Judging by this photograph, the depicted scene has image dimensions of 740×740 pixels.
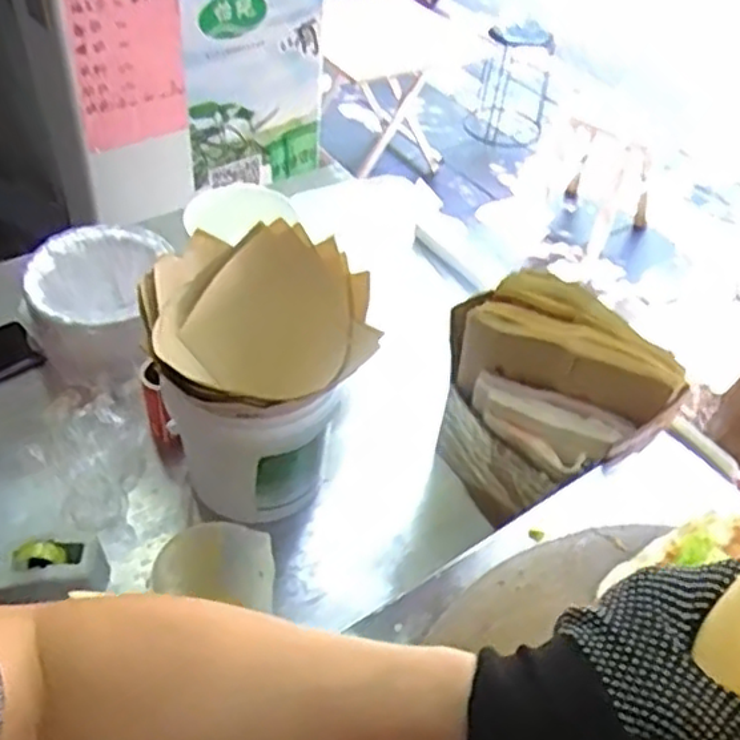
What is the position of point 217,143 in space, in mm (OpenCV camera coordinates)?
(-327, -486, 1686)

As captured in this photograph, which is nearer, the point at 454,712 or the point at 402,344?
the point at 454,712

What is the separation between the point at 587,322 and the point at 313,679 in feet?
1.625

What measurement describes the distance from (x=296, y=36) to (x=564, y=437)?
4.447ft

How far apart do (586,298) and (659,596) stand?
44.0cm

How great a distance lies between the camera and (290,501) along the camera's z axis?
77.9 cm

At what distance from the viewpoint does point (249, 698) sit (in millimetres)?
302

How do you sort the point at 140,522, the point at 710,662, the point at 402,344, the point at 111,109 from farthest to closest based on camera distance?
the point at 111,109 > the point at 402,344 > the point at 140,522 > the point at 710,662

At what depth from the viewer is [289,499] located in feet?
2.545

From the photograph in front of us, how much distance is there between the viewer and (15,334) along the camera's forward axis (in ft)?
3.045

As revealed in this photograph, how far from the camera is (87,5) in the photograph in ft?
4.578

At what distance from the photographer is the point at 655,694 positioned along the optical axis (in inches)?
11.28

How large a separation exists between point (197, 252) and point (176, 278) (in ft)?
0.105

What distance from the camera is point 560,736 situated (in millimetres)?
291

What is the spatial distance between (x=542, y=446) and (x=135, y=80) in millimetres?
1161

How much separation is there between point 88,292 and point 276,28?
1015 mm

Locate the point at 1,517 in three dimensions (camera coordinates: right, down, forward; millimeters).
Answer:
(-358, 143, 766)

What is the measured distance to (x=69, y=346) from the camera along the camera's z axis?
867mm

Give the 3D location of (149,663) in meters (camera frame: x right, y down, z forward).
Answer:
(-0.085, 0.113, 0.304)

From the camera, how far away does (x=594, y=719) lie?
0.285 m

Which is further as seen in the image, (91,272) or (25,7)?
(25,7)

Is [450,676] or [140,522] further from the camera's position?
[140,522]

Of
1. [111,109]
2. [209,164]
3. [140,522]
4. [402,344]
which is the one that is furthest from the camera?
[209,164]
